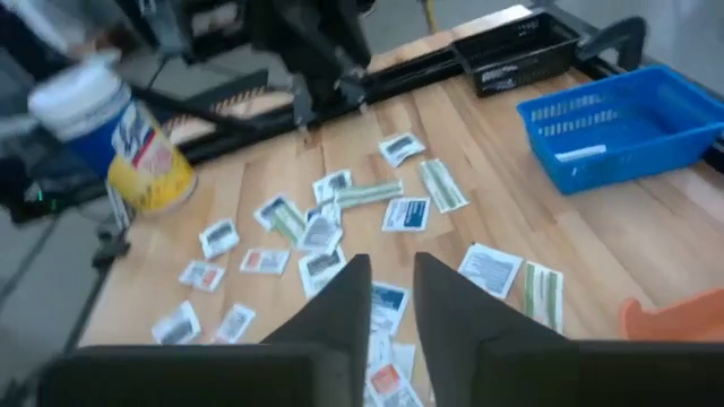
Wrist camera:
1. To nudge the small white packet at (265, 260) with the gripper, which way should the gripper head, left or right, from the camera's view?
left
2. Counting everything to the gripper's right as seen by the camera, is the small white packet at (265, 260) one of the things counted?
no
